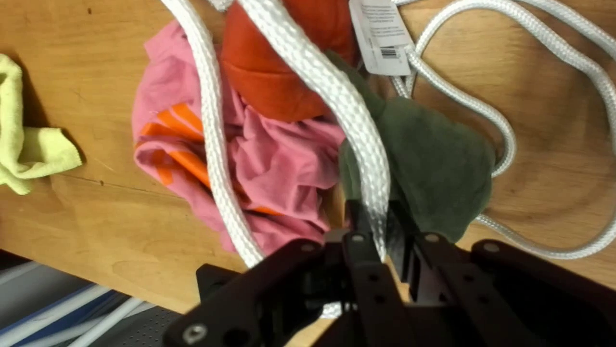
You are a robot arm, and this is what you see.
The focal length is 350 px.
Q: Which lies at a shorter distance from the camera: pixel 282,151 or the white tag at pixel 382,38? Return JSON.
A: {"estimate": "white tag at pixel 382,38"}
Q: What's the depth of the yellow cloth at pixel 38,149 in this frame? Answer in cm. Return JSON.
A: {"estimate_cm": 37.7}
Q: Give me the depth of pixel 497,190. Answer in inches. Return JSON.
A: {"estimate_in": 8.5}
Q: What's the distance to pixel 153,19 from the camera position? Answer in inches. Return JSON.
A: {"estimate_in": 11.0}
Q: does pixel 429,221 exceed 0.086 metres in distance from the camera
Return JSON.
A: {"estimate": true}
